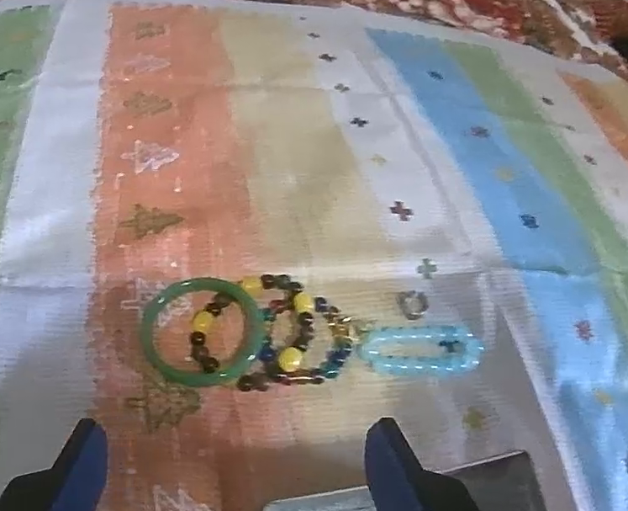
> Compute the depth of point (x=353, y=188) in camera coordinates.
Approx. 0.412 metres.
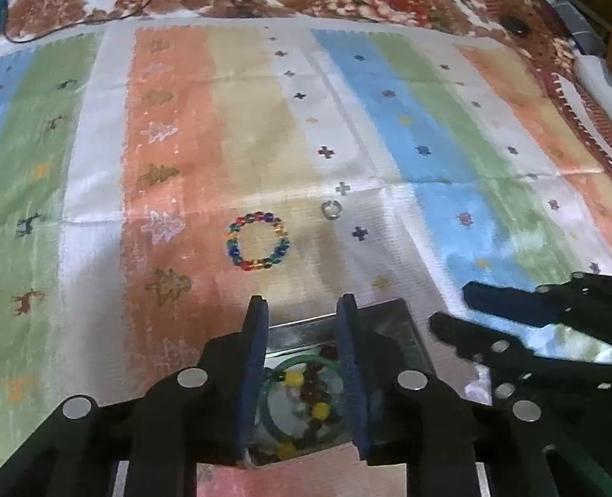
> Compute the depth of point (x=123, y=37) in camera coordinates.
Approx. 0.505 metres.
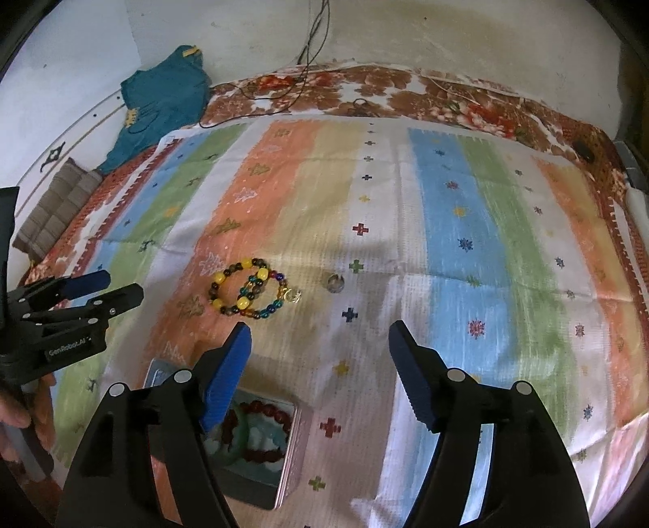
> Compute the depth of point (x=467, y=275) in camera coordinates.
Approx. 0.262 metres.
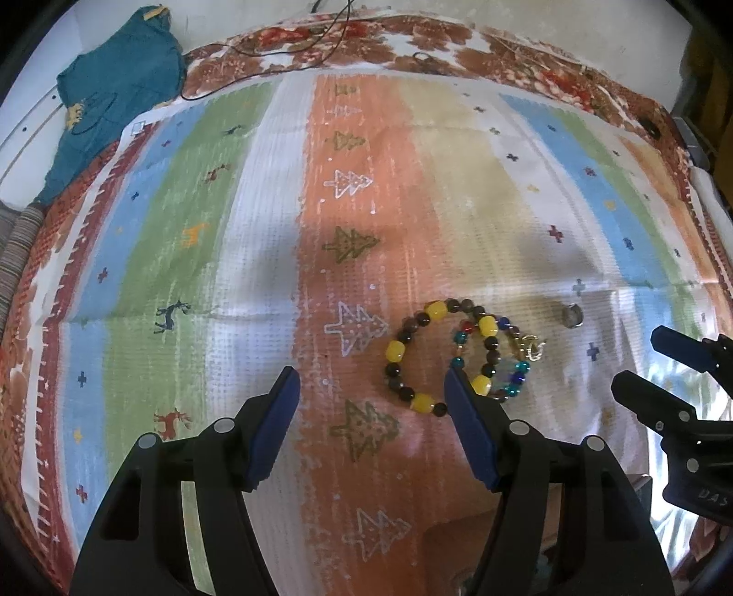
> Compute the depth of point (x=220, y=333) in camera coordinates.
Approx. 0.176 metres.
